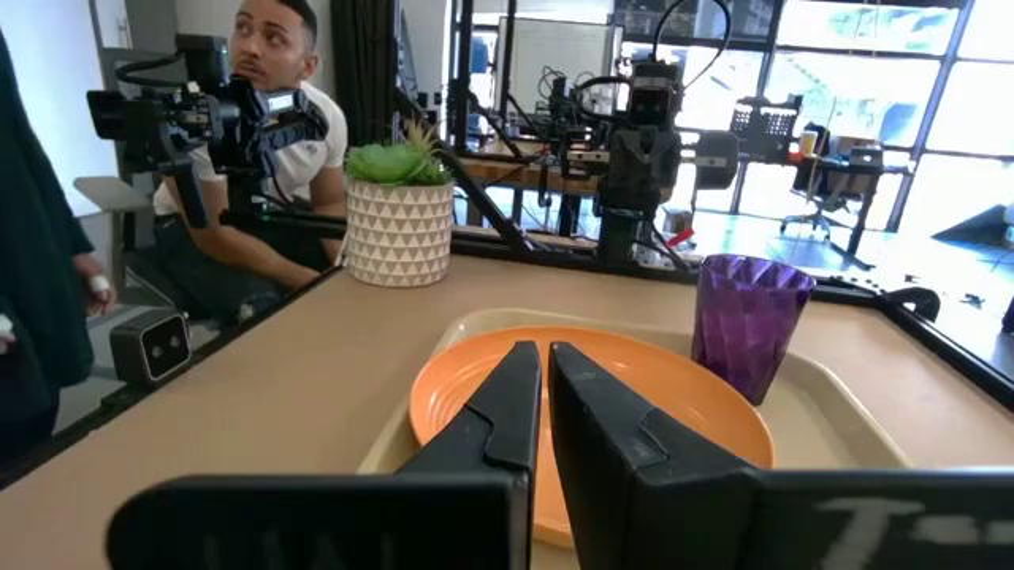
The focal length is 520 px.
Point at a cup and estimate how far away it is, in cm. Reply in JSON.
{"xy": [754, 292], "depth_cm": 41.0}
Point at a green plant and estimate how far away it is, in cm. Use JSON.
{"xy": [400, 163], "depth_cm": 62.9}
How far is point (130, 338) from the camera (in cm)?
38.0
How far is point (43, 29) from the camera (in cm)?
317.9
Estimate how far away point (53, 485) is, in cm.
31.6
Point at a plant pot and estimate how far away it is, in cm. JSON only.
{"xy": [400, 214], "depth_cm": 62.1}
